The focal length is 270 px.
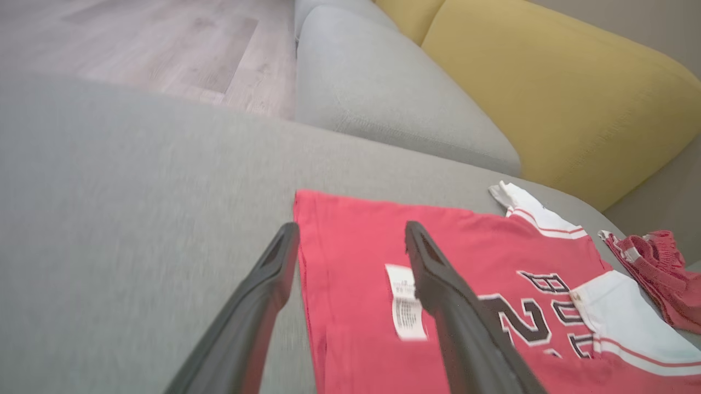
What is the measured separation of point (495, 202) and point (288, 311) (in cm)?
32.3

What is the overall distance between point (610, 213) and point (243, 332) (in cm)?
108.0

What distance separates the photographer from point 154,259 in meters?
0.168

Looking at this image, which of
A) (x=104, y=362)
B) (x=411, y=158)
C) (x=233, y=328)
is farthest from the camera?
(x=411, y=158)

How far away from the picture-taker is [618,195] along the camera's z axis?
2.388 ft

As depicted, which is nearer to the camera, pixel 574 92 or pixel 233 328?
pixel 233 328

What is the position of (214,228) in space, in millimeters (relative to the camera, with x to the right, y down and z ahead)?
(-100, 14, 197)

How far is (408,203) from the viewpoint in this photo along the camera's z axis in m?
0.298

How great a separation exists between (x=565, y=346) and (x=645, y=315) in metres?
0.154

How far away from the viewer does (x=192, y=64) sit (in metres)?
1.109

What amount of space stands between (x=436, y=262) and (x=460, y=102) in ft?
2.672

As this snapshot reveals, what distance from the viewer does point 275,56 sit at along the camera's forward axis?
148.4cm

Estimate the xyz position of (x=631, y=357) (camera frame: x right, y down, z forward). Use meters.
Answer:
(0.270, 0.142, 0.240)

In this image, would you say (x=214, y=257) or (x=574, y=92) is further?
(x=574, y=92)

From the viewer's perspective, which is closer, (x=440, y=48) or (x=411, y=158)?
(x=411, y=158)

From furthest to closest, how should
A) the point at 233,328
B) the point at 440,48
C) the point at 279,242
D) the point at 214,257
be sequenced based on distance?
1. the point at 440,48
2. the point at 214,257
3. the point at 279,242
4. the point at 233,328

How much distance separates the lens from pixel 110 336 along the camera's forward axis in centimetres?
13.5

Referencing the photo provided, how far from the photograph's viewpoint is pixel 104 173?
19.9cm

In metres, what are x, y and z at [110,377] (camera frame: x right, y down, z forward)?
(-0.118, 0.083, 0.125)

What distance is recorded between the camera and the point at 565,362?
21.4 centimetres

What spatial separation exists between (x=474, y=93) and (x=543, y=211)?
76.2cm

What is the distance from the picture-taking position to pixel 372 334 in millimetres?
184

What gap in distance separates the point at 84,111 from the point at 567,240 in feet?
1.877
